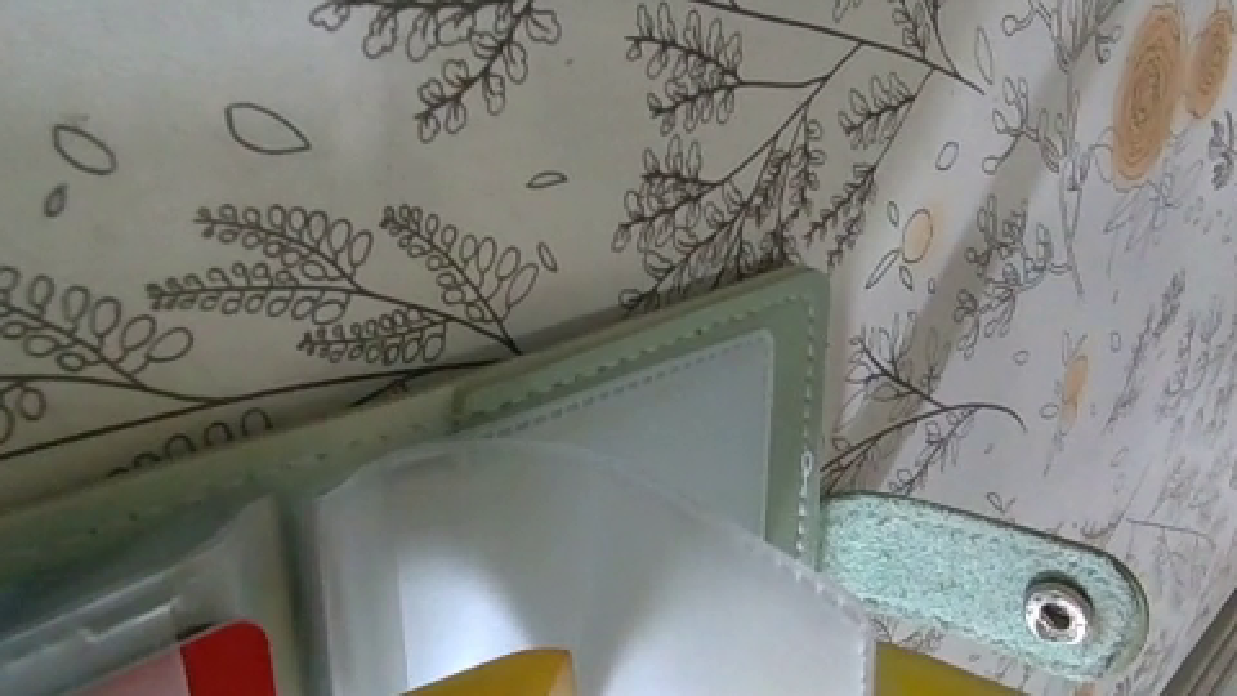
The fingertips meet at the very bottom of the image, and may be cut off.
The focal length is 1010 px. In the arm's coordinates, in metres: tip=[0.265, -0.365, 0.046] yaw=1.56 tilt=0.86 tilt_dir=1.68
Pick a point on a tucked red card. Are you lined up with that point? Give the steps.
Tucked red card: at (235, 681)
Spot straight below the gripper: (703, 693)
Error right in the picture ~ -0.034 m
Error up in the picture ~ 0.014 m
Picture right, in the arm's axes = (cos(yaw), sin(yaw)) = (cos(1.56), sin(1.56)) = (0.011, 1.000)
Picture up, in the arm's axes = (-sin(yaw), cos(yaw)) = (-1.000, 0.011)
Move = error right * picture right + error up * picture up = -0.034 * (0.011, 1.000) + 0.014 * (-1.000, 0.011) = (-0.014, -0.034) m
Goal = tip + move = (0.265, -0.365) + (-0.014, -0.034) = (0.251, -0.399) m
Distance to move = sqrt((-0.014)**2 + (-0.034)**2) = 0.037 m
Lined up (within 0.02 m)? 0.037 >= 0.02, so no
